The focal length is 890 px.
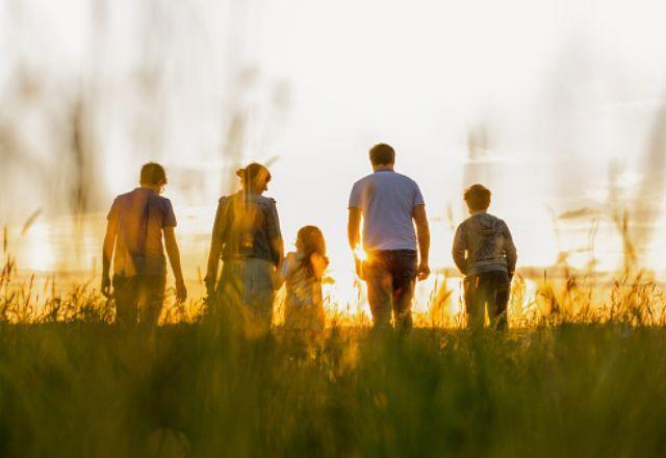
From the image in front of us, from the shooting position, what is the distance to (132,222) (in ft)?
21.6

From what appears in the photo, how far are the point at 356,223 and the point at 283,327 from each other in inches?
151

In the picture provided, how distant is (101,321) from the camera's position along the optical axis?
3.44m

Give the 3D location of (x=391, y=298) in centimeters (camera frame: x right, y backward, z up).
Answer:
(45, -681, -53)

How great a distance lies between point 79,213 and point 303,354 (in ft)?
4.09

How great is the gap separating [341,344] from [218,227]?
2.93 ft

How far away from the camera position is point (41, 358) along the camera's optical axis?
2861 millimetres

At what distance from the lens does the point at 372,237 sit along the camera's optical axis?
23.5ft

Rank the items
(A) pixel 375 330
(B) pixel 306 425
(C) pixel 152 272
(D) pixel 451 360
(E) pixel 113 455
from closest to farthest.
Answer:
(E) pixel 113 455, (B) pixel 306 425, (D) pixel 451 360, (A) pixel 375 330, (C) pixel 152 272

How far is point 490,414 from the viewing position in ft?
8.58

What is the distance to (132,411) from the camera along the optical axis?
2.39m

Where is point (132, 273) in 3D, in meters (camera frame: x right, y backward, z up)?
(-1.04, -4.66, -0.23)

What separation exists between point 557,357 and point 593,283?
1.06m

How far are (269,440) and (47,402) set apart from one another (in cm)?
62

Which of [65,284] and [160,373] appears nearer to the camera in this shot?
[160,373]

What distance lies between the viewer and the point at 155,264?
6.35 meters

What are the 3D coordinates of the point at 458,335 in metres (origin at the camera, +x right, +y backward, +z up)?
(0.54, -3.83, -0.46)

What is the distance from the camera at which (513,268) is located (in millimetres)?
7918

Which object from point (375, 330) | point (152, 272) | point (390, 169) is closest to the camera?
point (375, 330)

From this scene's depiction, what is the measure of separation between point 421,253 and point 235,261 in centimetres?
458

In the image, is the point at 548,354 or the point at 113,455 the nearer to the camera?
the point at 113,455

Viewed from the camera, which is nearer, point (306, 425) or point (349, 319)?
point (306, 425)

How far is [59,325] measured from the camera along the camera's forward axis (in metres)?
3.46
